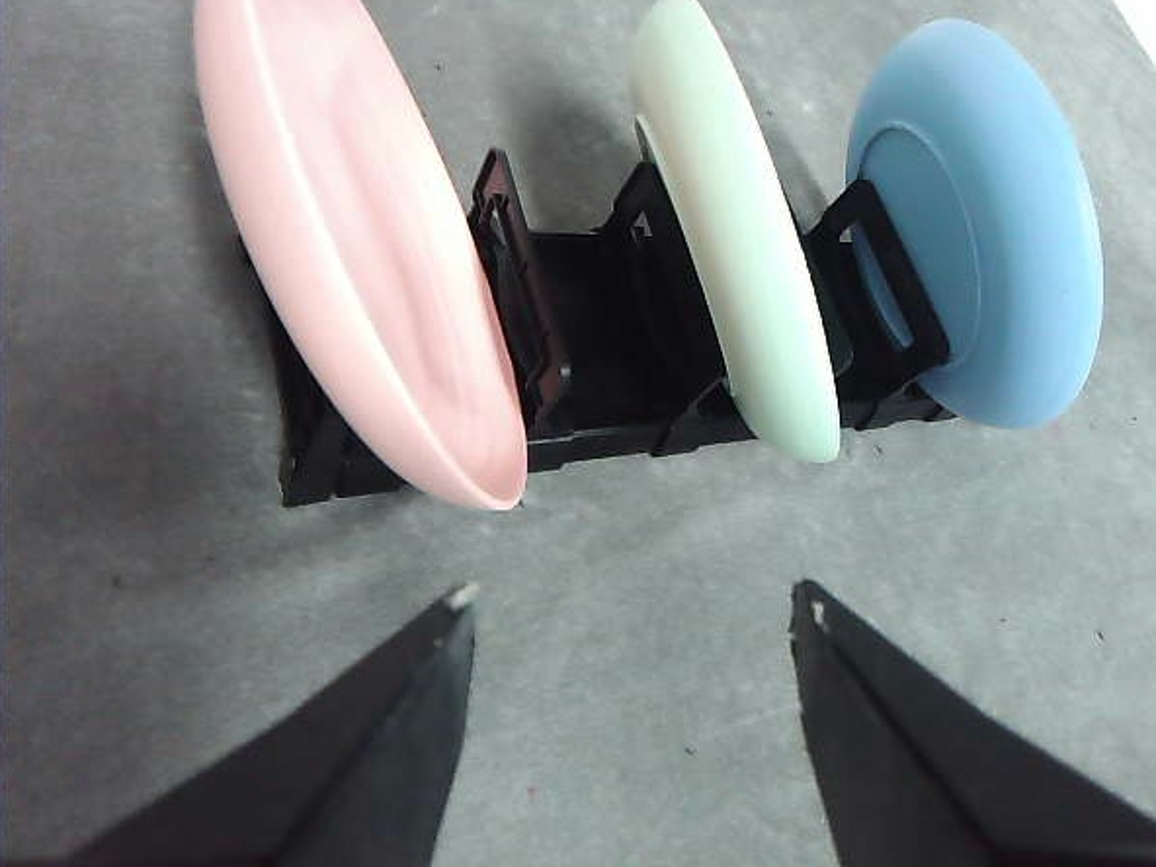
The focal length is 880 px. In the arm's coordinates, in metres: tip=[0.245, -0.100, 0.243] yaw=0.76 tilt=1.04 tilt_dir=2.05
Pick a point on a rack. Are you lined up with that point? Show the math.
Rack: at (600, 348)
Going straight down, the gripper lands at: (355, 854)
Gap right in the image ≈ 0.071 m
Gap up in the image ≈ 0.213 m
Image right, in the arm's axes = (cos(yaw), sin(yaw)) = (cos(0.76), sin(0.76)) = (0.725, 0.689)
Image up, in the arm's axes = (-sin(yaw), cos(yaw)) = (-0.689, 0.725)
Move = gap right × image right + gap up × image up = 0.071 × (0.725, 0.689) + 0.213 × (-0.689, 0.725) = (-0.095, 0.203) m
Goal = tip + move = (0.245, -0.100) + (-0.095, 0.203) = (0.150, 0.103) m
Distance to move = √((-0.095)² + 0.203²) = 0.224 m
Lined up (within 0.02 m)? 0.224 ≥ 0.02, so no
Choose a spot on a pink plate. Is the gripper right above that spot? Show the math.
Pink plate: at (358, 221)
Going straight down, the gripper lands at: (355, 854)
Gap right in the image ≈ -0.046 m
Gap up in the image ≈ 0.183 m
Image right, in the arm's axes = (cos(yaw), sin(yaw)) = (cos(0.76), sin(0.76)) = (0.725, 0.689)
Image up, in the arm's axes = (-sin(yaw), cos(yaw)) = (-0.689, 0.725)
Move = gap right × image right + gap up × image up = -0.046 × (0.725, 0.689) + 0.183 × (-0.689, 0.725) = (-0.159, 0.101) m
Goal = tip + move = (0.245, -0.100) + (-0.159, 0.101) = (0.086, 0.001) m
Distance to move = √((-0.159)² + 0.101²) = 0.188 m
Lined up (within 0.02 m)? 0.188 ≥ 0.02, so no
